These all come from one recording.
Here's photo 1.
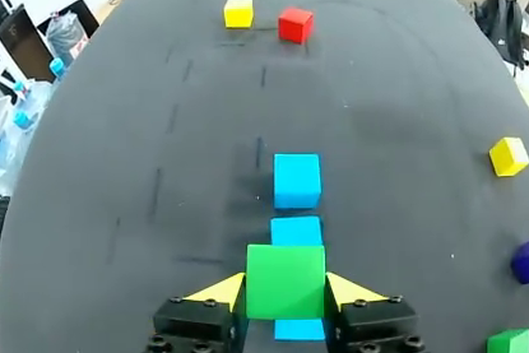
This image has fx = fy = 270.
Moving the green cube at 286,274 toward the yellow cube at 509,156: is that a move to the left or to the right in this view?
right
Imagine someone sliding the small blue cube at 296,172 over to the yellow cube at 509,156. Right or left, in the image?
right
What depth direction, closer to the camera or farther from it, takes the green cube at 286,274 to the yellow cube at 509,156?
farther
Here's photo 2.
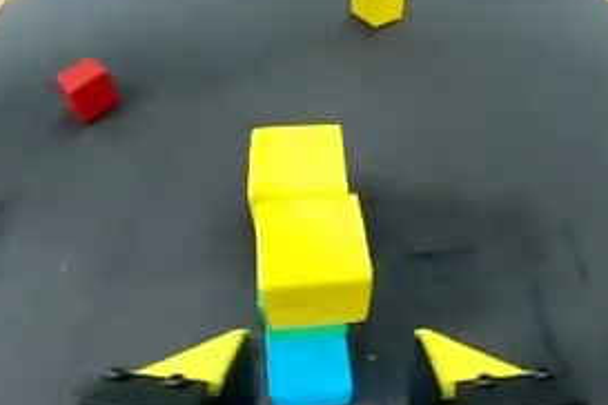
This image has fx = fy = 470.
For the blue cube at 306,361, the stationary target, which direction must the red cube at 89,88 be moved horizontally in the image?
right
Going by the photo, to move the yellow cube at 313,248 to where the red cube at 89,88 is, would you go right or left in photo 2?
left
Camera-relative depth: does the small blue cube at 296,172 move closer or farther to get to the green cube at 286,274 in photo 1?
closer
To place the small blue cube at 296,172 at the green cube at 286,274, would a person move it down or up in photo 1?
down
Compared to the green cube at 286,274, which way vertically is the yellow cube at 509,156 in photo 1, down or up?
up
